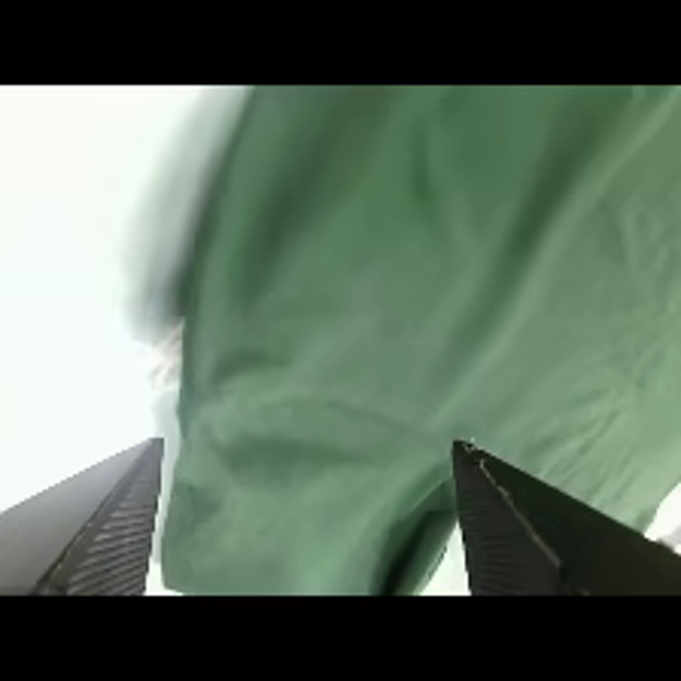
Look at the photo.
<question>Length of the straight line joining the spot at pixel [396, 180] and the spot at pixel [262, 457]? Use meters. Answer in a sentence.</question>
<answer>The actual distance between the spot at pixel [396, 180] and the spot at pixel [262, 457] is close to 0.109 metres.</answer>
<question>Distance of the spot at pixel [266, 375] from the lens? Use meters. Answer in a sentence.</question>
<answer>The spot at pixel [266, 375] appears at a camera distance of 0.237 metres.</answer>
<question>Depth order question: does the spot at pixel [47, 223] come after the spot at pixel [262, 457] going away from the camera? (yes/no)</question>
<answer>no</answer>
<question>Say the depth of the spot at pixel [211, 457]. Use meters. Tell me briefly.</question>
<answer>The spot at pixel [211, 457] sits 0.247 metres from the camera.</answer>
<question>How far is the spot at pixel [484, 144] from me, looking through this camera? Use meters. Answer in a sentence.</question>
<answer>Along the camera's viewing axis, the spot at pixel [484, 144] is 0.235 metres out.</answer>
